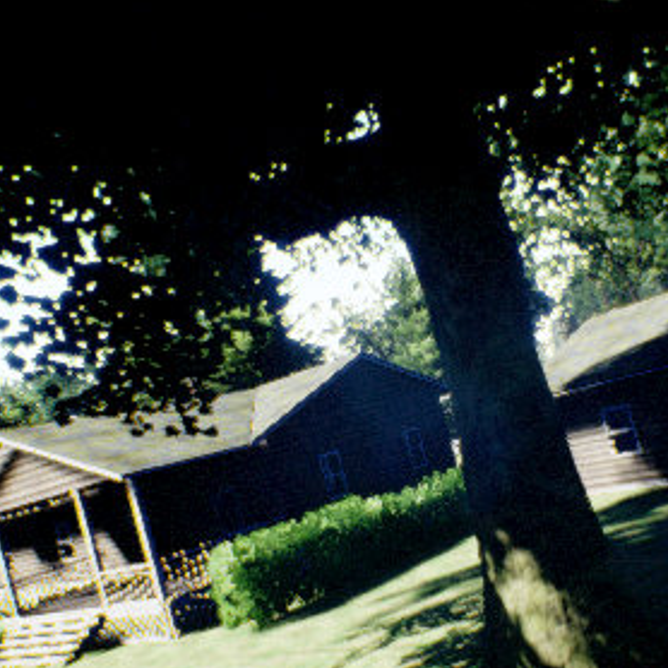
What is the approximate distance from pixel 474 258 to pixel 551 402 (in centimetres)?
217

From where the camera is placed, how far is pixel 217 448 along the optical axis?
2226cm

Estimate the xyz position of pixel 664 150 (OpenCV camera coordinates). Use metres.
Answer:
(13.89, -7.57, 31.72)

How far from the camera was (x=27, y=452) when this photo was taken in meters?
23.4

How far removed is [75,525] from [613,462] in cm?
2105

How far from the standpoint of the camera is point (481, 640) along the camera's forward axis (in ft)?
40.9

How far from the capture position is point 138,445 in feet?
73.3

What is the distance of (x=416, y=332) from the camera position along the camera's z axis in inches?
2711

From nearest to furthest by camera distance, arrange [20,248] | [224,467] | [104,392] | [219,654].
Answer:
[104,392] < [20,248] < [219,654] < [224,467]

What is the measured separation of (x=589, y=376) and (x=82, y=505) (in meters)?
15.2

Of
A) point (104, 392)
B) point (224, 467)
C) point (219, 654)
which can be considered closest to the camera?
point (104, 392)

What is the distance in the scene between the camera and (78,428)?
79.3ft

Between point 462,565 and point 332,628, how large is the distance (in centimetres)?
419

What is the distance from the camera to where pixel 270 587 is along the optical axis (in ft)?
59.6

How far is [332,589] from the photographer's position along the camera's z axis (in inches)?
774

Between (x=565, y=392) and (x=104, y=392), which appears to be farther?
(x=565, y=392)

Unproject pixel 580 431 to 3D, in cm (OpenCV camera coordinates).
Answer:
(803, 320, 2398)

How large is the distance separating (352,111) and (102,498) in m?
18.0

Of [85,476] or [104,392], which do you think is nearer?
[104,392]

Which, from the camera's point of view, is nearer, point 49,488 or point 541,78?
point 541,78

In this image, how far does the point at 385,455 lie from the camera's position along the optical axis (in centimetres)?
2833

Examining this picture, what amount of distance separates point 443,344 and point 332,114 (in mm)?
12092

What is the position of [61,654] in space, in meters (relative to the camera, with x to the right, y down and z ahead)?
(-7.58, 9.11, 21.78)
